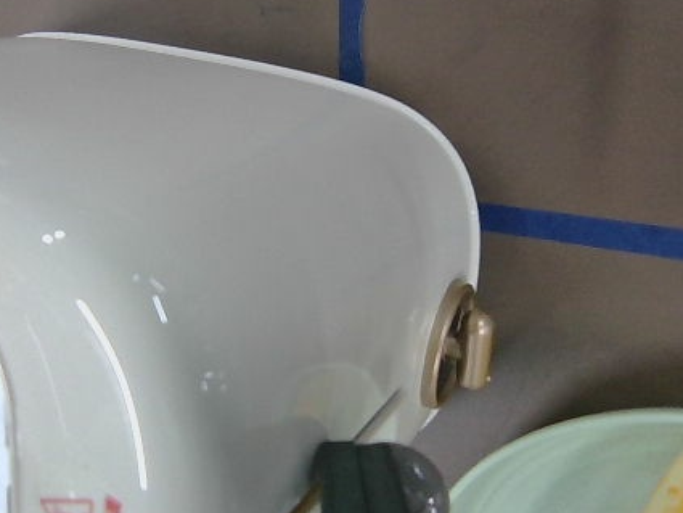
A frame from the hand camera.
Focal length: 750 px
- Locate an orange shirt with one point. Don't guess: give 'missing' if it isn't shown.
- missing
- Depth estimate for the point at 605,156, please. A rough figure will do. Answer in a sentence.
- In this image, the depth of the point at 605,156 is roughly 238mm.
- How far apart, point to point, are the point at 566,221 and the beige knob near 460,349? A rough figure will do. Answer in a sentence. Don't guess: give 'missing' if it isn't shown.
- The beige knob near 460,349 lies at a distance from the point at 566,221 of about 62mm.
